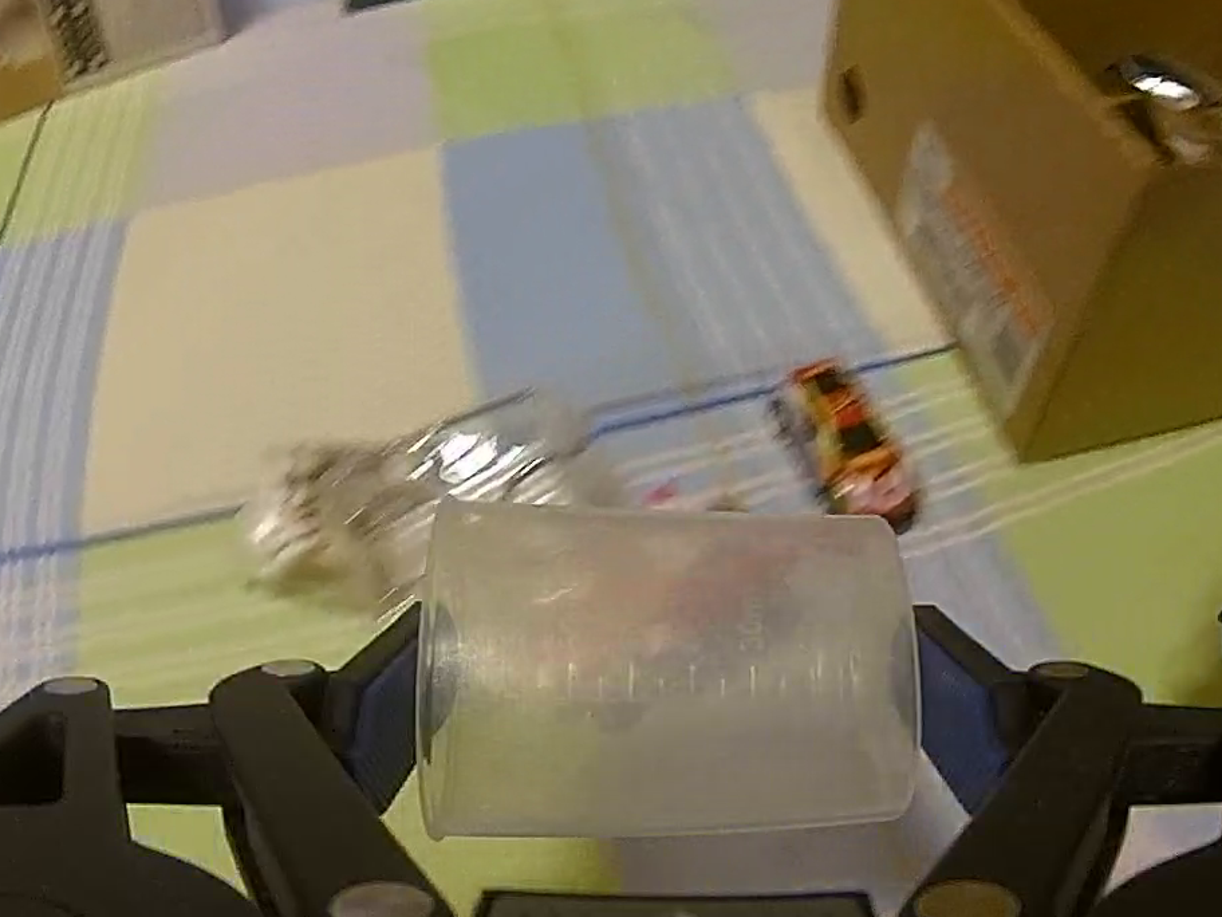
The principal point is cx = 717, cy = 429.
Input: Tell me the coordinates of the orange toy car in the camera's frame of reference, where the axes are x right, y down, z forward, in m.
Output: (0.051, 0.019, 0.306)
